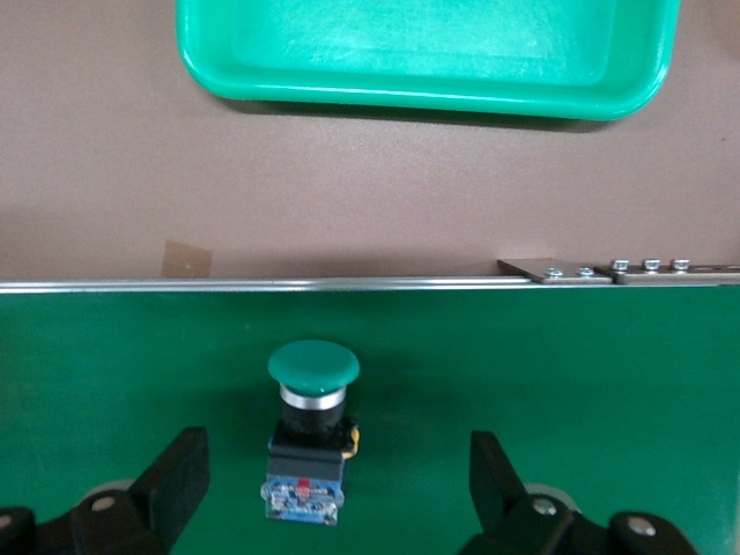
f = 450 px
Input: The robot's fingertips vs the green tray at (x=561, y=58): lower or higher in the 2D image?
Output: Lower
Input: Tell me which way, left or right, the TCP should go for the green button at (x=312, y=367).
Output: Left
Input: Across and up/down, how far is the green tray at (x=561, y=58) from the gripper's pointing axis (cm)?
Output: Right: 11.7 centimetres, up: 17.2 centimetres
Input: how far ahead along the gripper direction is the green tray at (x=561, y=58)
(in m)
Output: 0.103 metres
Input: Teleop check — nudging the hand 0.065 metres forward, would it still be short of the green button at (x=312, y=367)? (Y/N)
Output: N
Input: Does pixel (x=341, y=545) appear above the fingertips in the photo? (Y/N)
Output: N
